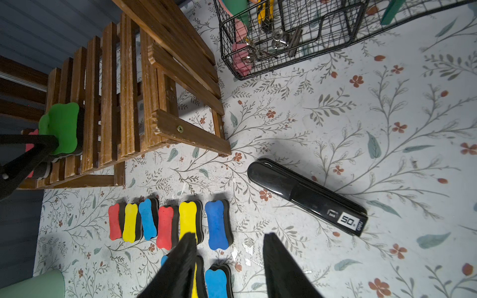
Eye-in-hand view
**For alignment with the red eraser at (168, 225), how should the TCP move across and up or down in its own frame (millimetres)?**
Shift 119mm to the left and 174mm down.

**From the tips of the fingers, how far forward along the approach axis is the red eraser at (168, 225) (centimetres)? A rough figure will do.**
15cm along the approach axis.

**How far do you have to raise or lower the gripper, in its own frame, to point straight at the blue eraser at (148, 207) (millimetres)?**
The gripper should go 168mm down.

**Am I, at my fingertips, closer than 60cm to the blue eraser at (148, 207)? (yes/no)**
Yes

